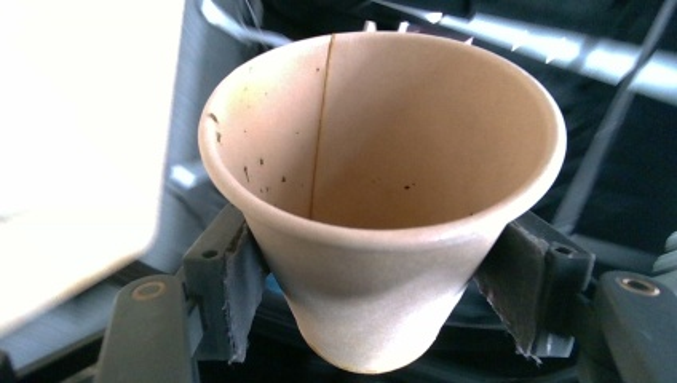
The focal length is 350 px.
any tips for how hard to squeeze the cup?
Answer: Gently, so the wall doesn't buckle.
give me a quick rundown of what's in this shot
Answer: A pale tan cup with a rolled rim sits between two dark gripper fingers, its open mouth toward the camera. There's a seam and some dark specks on the inside wall. The background is dark and blurry, with a bright white shape on the left.
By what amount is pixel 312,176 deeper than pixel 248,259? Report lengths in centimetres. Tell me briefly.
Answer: 4.0 cm, approximately.
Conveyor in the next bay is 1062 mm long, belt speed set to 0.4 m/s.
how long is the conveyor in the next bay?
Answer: The conveyor in the next bay is 1062 mm long.
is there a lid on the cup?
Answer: No, the top of the cup is open.
